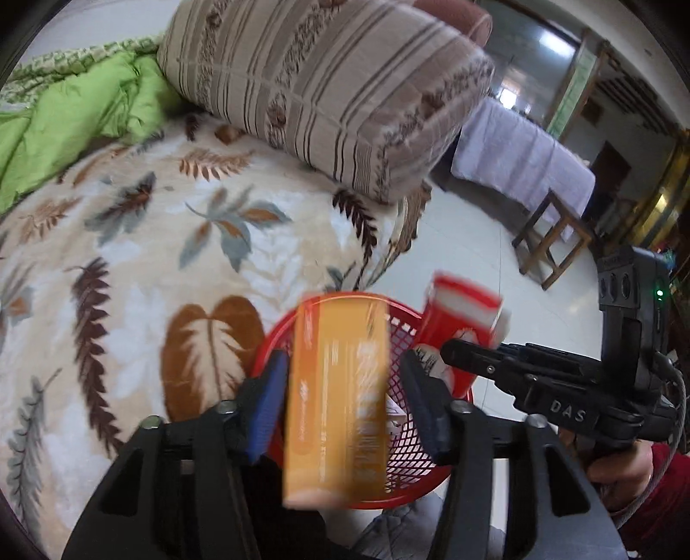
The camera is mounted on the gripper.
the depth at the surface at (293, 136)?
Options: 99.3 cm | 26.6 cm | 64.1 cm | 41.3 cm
41.3 cm

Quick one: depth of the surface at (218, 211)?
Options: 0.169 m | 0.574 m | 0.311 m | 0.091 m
0.311 m

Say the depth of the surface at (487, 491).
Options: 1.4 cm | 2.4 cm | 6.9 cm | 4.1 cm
4.1 cm

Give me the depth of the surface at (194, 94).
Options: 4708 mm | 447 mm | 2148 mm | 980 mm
447 mm

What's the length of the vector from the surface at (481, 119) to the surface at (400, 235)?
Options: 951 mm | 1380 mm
1380 mm

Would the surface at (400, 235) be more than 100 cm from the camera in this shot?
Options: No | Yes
No

